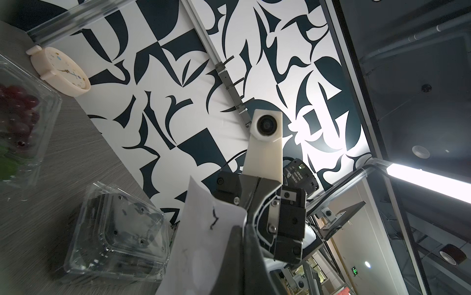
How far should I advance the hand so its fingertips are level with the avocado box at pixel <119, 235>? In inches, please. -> roughly 5.1 inches
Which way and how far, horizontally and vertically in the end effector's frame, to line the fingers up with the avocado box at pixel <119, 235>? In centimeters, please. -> left 21.6 centimeters; down 18.4 centimeters
